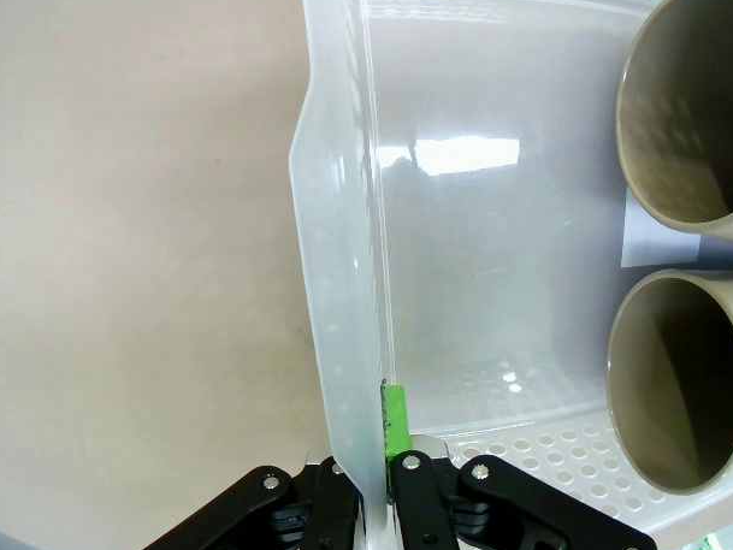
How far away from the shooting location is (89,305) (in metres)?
0.19

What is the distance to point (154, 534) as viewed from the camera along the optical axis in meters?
0.24

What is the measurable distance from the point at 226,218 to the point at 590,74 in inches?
6.55

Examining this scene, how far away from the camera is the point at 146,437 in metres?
0.21

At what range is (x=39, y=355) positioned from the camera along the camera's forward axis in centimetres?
19.8

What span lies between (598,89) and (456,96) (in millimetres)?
66

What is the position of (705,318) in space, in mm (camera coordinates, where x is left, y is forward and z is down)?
(-173, 174, 21)

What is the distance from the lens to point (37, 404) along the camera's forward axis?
0.21 metres

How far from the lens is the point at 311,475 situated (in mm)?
100

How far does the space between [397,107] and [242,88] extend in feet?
0.20

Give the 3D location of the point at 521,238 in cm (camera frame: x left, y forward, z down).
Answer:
(-6.5, 17.6, -1.5)

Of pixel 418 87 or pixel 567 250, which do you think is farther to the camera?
pixel 567 250

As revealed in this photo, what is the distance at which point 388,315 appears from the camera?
0.18 metres

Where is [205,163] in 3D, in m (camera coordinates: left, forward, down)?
(0.065, 0.165, -0.046)

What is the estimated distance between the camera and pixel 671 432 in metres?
0.15

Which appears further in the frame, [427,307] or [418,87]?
[427,307]

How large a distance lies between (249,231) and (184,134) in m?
0.05

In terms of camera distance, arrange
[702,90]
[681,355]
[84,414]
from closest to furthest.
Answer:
[702,90] < [681,355] < [84,414]

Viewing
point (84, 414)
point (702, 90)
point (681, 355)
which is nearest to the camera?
point (702, 90)

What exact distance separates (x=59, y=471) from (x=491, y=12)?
0.36 metres

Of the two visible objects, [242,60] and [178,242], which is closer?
[242,60]

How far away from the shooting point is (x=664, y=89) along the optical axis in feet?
0.45

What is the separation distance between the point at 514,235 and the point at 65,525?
38.2 cm
